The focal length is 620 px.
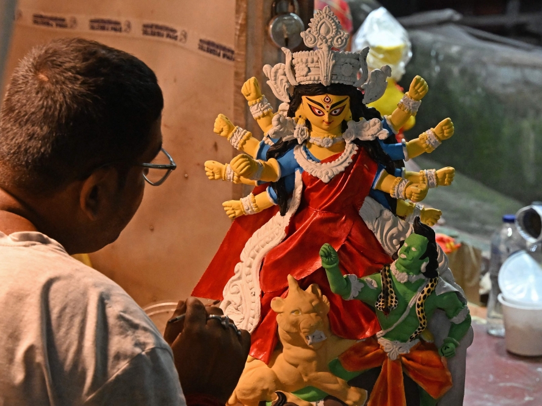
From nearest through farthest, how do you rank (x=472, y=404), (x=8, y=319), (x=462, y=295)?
(x=8, y=319)
(x=462, y=295)
(x=472, y=404)

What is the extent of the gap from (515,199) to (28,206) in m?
5.06

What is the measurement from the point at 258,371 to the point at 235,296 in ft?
0.70

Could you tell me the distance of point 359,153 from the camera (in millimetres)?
1650

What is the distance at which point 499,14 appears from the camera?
566 centimetres

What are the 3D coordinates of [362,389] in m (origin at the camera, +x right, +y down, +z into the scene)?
(0.23, 0.47, 1.59)

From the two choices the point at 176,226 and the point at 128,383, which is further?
the point at 176,226

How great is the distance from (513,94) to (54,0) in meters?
3.84

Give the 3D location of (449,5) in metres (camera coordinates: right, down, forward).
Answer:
(1.69, -1.87, 5.88)

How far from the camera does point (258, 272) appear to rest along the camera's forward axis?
167 cm

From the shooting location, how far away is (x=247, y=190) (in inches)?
92.1

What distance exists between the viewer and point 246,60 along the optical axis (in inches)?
90.0

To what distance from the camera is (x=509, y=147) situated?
5.22 metres

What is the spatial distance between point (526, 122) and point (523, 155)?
0.27 m

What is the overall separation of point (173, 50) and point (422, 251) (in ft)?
4.75

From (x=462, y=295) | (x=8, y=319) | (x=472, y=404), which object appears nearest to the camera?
(x=8, y=319)

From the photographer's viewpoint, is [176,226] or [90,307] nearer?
[90,307]

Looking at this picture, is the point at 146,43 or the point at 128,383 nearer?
the point at 128,383

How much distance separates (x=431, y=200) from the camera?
524cm

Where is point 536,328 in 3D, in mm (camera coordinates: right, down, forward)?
(1271, 602, 2969)

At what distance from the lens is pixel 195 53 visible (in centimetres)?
244

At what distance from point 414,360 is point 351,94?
27.9 inches

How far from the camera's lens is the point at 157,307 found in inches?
101
